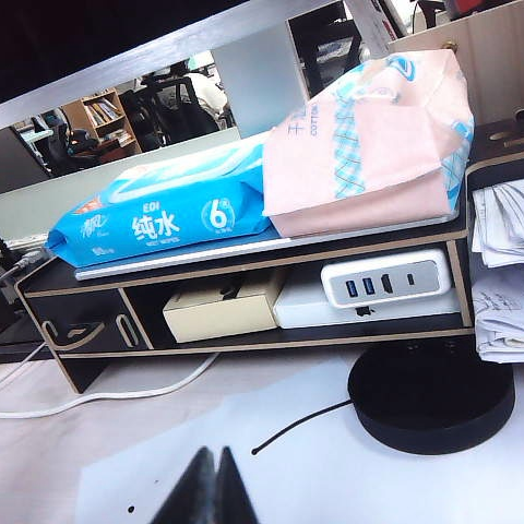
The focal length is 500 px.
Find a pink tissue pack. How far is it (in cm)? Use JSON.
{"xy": [368, 141], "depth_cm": 28.4}
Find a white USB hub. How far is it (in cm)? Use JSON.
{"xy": [384, 282], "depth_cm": 31.1}
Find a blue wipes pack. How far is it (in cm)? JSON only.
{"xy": [155, 217], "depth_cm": 35.6}
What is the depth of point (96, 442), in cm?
39.1
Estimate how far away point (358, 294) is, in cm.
32.1
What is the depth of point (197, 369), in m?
0.430
